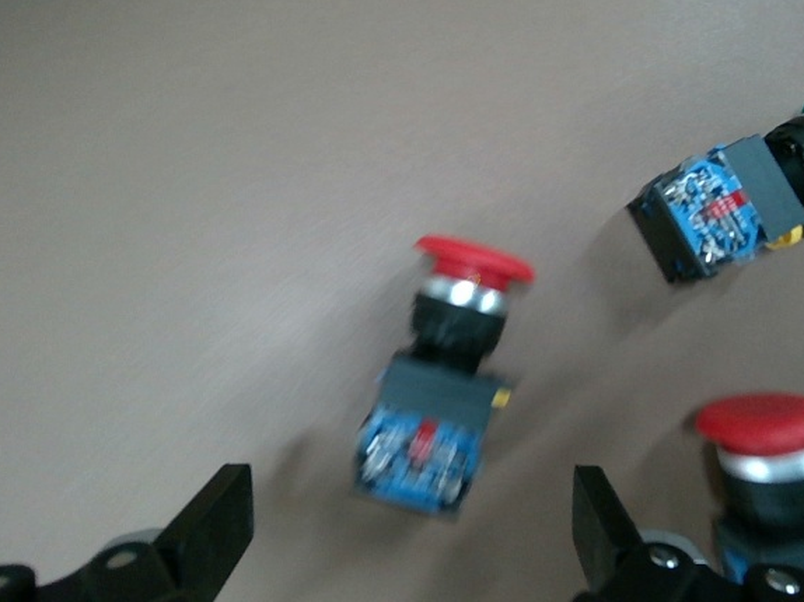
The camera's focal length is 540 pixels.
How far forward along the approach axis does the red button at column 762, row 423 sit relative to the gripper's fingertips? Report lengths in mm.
6 millimeters.

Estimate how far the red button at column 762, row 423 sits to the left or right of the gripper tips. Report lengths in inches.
Right by 4.3 inches.

